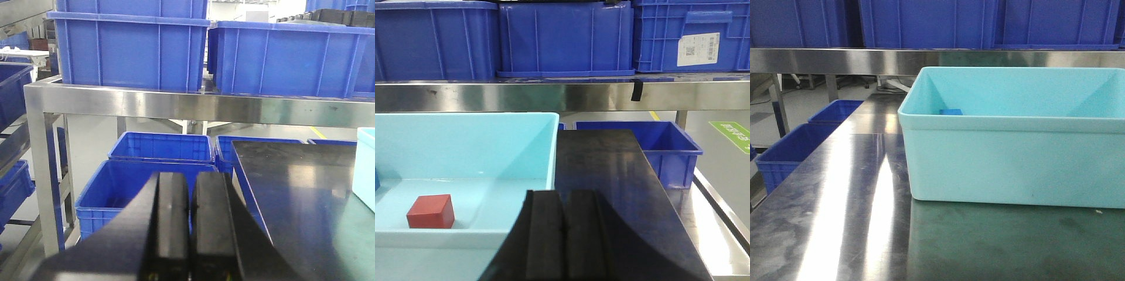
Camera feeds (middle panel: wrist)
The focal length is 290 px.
Operator: How far do you reckon the bright-red cube at (430, 210) is from the spot at (416, 180)? Report lengths in mm.
Robot: 151 mm.
Operator: Determine whether the pale teal tub at (492, 146) is positioned at a distance of less than 600 mm from the camera.
Robot: Yep.
Operator: How far away does the bright-red cube at (430, 210) sit from the point where this was shot? Report lengths in mm.
Robot: 304 mm.
